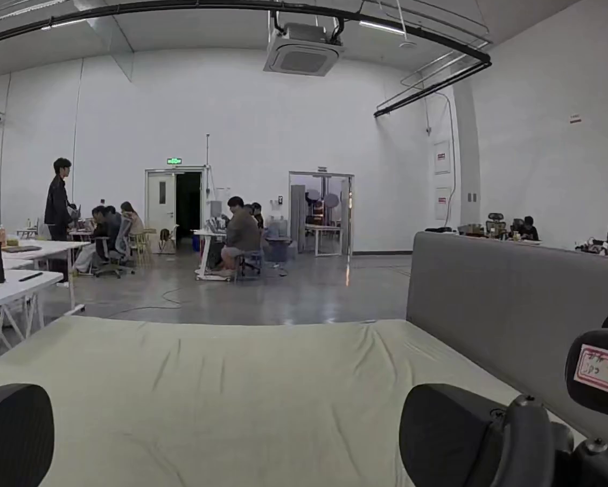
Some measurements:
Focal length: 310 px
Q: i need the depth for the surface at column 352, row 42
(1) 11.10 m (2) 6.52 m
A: 2
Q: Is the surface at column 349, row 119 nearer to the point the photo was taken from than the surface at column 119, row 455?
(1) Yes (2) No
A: 2
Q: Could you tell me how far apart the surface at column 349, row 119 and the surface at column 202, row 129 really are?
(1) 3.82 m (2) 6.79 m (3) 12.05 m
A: 1
